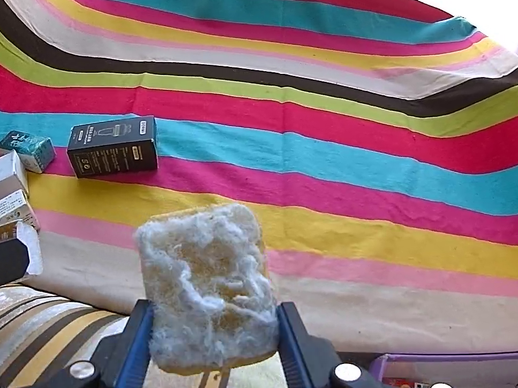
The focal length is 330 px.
For the black box at x=114, y=146 versus the striped cloth at x=391, y=149, closer to the camera is the black box.
Relative to the camera, the sponge at x=207, y=284 sits at a depth of 0.112 m.
The sponge at x=207, y=284 measures 0.043 m across.
